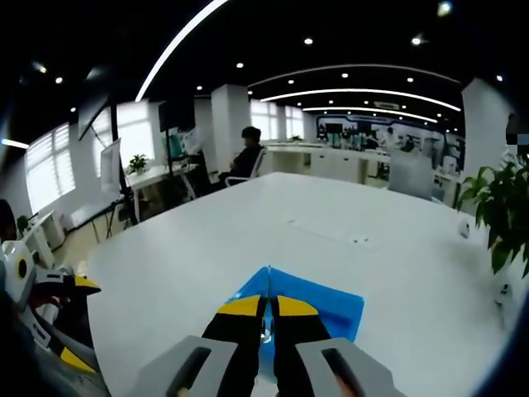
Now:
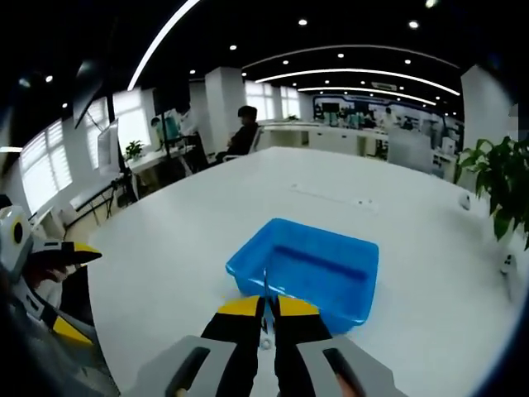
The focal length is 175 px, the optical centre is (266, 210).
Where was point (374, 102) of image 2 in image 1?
[377, 121]
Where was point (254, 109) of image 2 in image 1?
[258, 131]
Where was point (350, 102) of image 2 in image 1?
[353, 123]
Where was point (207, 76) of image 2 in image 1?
[214, 93]
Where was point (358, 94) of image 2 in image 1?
[361, 114]
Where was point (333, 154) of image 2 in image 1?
[334, 182]
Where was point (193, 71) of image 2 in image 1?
[199, 87]
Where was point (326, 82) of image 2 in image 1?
[330, 102]
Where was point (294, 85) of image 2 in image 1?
[299, 105]
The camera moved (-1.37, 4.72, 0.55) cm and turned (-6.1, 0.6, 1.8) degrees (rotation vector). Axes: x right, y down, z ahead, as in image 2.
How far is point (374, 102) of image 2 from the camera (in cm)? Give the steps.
In image 1: (377, 121)
Lens distortion: too large to triangulate
Depth ≈ 376.7 cm
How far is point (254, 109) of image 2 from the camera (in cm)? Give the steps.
In image 1: (258, 131)
Lens distortion: too large to triangulate
Depth ≈ 165.9 cm
